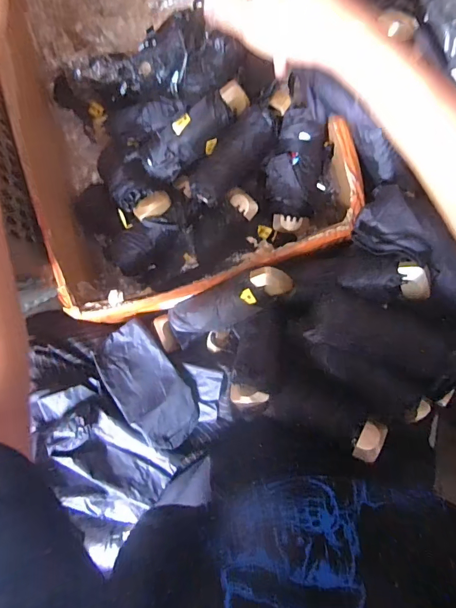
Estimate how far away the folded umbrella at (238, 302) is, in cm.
48.2
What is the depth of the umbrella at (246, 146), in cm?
55.6
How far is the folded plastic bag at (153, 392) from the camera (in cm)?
52.0
